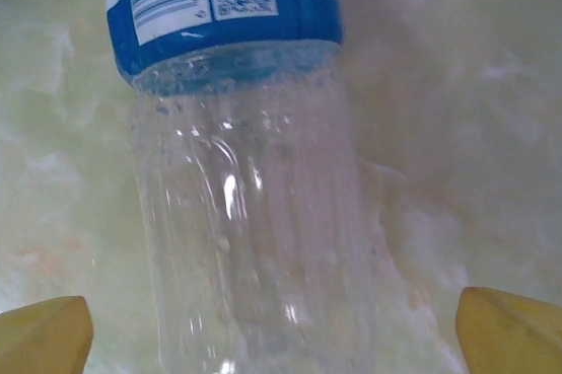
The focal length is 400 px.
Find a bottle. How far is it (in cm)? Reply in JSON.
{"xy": [220, 1], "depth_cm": 8.2}
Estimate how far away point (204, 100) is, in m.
0.15
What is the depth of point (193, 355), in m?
0.15
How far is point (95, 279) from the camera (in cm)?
14.4
